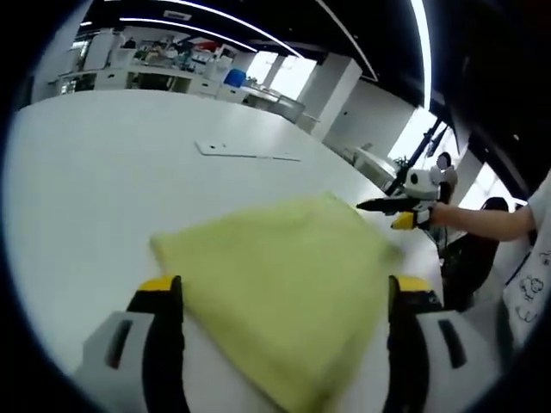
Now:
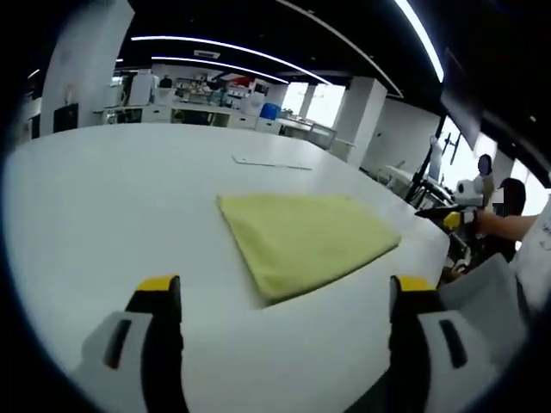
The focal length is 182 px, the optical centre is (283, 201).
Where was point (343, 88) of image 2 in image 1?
[314, 62]
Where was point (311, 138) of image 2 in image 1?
[276, 110]
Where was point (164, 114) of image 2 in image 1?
[119, 79]
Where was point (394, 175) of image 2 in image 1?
[362, 158]
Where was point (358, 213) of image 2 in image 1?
[372, 240]
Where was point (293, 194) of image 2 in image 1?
[296, 220]
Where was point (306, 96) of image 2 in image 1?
[273, 66]
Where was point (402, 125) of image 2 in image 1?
[371, 107]
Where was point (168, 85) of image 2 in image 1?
[130, 47]
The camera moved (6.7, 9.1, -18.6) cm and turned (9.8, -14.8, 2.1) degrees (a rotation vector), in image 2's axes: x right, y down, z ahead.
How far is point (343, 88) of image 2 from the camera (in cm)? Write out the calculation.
In image 1: (314, 62)
Lens distortion: too large to triangulate
Depth ≈ 507.3 cm
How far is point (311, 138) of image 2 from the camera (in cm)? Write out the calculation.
In image 1: (276, 110)
Lens distortion: too large to triangulate
Depth ≈ 288.2 cm
